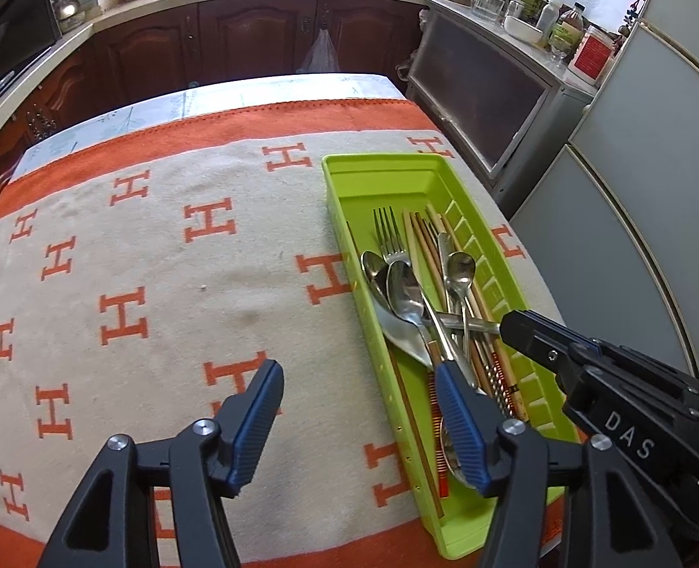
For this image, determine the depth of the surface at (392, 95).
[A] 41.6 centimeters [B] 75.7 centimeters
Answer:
A
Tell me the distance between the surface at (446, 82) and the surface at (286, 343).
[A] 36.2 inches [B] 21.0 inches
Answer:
A
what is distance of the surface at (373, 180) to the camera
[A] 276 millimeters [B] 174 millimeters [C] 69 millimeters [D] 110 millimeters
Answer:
A
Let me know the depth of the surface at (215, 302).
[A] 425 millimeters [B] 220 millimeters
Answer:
B
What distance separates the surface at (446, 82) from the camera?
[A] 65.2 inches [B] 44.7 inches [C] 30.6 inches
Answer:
C
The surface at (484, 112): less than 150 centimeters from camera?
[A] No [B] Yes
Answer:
B
